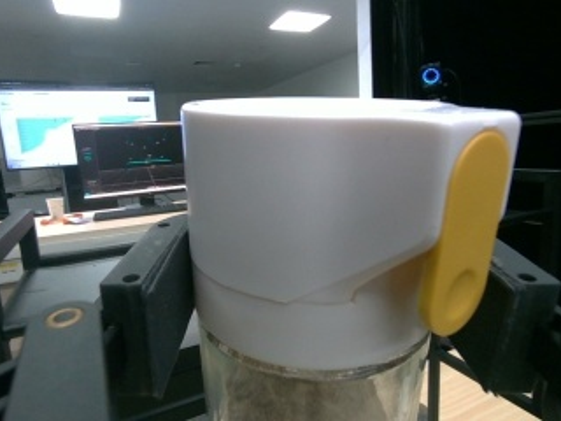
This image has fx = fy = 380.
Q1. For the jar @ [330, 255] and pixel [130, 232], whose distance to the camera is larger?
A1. That's pixel [130, 232].

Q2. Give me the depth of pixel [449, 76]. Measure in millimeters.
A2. 1127 millimeters or so.

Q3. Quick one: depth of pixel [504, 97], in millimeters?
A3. Maybe 1025 millimeters.

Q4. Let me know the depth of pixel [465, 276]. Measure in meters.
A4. That's 0.061 meters.

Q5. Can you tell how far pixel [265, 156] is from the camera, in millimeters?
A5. 58 millimeters.

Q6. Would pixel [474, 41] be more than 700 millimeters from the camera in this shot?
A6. Yep

